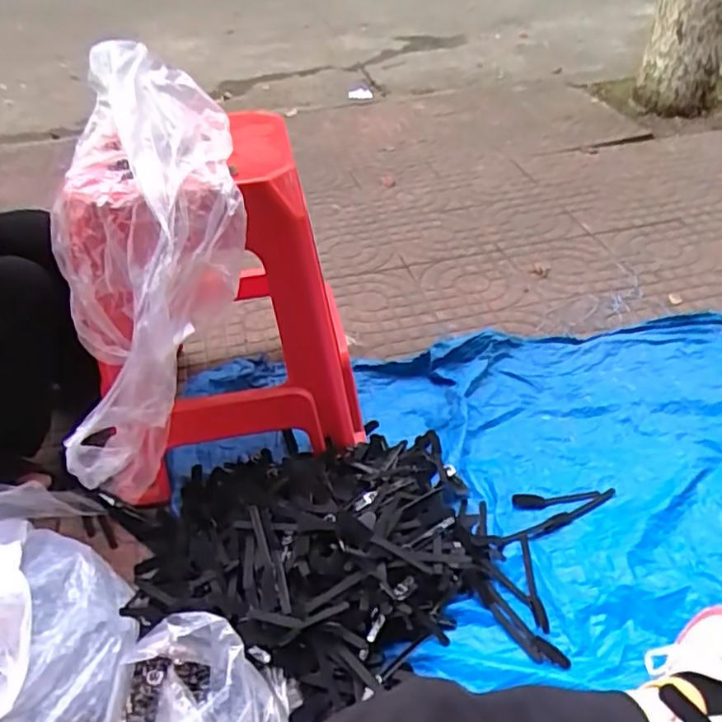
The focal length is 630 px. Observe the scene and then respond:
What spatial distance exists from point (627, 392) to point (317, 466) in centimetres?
64.9

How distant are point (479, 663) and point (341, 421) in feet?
1.368

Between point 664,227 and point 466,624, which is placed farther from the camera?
point 664,227

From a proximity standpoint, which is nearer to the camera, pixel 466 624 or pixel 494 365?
pixel 466 624

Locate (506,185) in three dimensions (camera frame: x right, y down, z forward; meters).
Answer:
(0.459, -0.555, 1.994)

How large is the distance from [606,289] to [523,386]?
46.2cm

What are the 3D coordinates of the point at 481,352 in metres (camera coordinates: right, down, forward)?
(0.235, -0.017, 1.229)

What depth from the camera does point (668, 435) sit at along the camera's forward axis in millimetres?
1112

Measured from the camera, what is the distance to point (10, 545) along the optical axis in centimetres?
74.3

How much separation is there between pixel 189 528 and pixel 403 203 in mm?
1360

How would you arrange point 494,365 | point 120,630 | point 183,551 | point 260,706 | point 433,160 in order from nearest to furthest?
point 260,706, point 120,630, point 183,551, point 494,365, point 433,160

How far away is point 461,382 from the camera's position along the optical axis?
1.171 m

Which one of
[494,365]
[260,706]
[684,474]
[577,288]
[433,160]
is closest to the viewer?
[260,706]

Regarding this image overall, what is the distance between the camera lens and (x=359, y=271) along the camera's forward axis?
1.597 meters

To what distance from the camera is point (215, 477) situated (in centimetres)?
101.7

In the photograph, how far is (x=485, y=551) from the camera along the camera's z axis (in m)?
0.909

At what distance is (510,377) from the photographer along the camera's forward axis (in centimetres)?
123.2

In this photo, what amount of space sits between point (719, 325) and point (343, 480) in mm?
921

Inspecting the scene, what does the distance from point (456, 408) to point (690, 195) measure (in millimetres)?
1326

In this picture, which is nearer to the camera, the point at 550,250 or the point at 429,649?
the point at 429,649

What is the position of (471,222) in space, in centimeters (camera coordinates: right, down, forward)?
(31.8, -39.9, 182.5)

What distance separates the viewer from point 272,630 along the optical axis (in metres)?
0.768

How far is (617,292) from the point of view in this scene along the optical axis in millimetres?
1501
